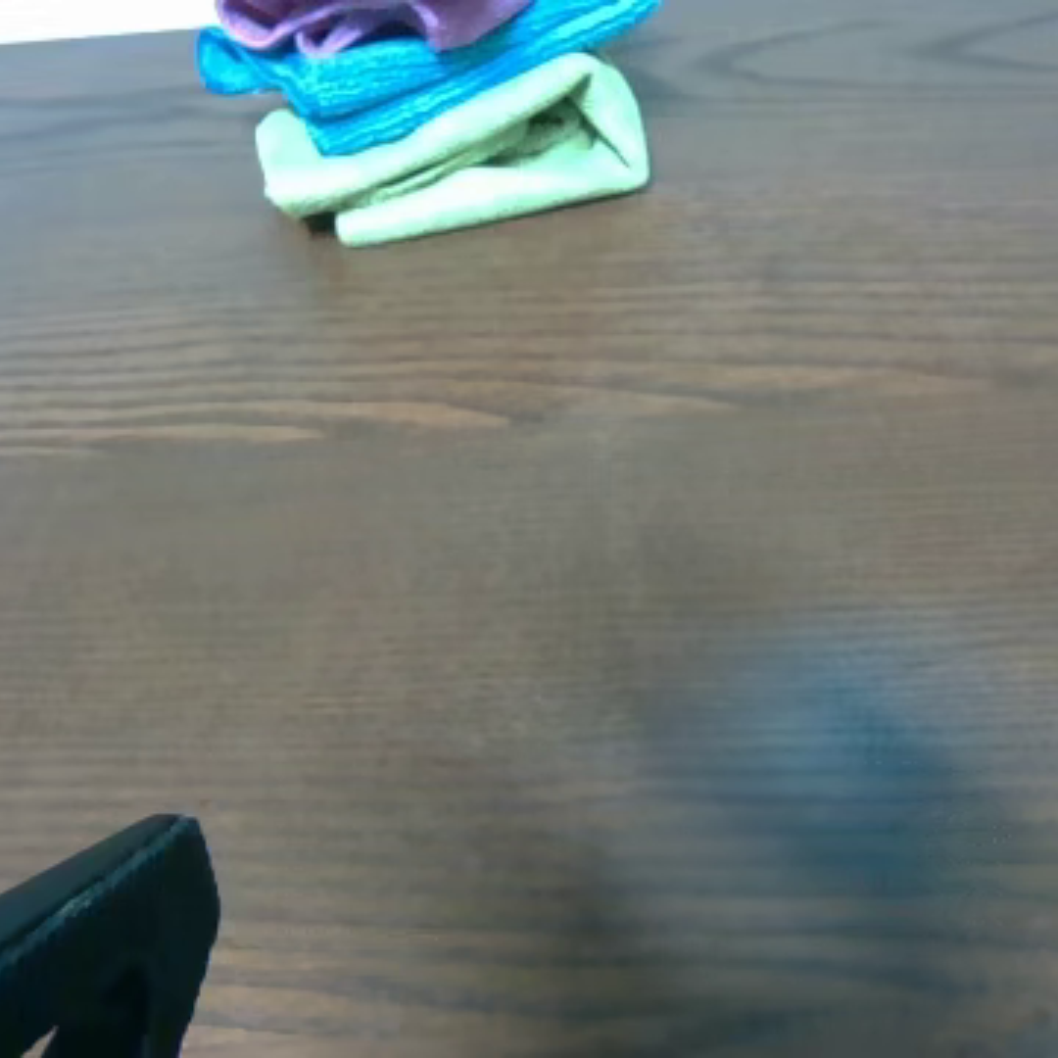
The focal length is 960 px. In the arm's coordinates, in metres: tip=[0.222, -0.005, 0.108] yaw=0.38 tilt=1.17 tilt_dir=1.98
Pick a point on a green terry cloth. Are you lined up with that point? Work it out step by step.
Green terry cloth: at (533, 148)
Going straight down, the gripper lands: below the picture
Offset right in the picture ≈ -0.051 m
Offset up in the picture ≈ 0.337 m
Picture right, in the arm's axes = (cos(yaw), sin(yaw)) = (cos(0.38), sin(0.38)) = (0.929, 0.371)
Picture up, in the arm's axes = (-sin(yaw), cos(yaw)) = (-0.371, 0.929)
Move = offset right × picture right + offset up × picture up = -0.051 × (0.929, 0.371) + 0.337 × (-0.371, 0.929) = (-0.172, 0.294) m
New position = tip + move = (0.222, -0.005) + (-0.172, 0.294) = (0.050, 0.289) m
Length of the move = √((-0.172)² + 0.294²) = 0.341 m
Lined up (within 0.02 m)? 0.341 ≥ 0.02, so no
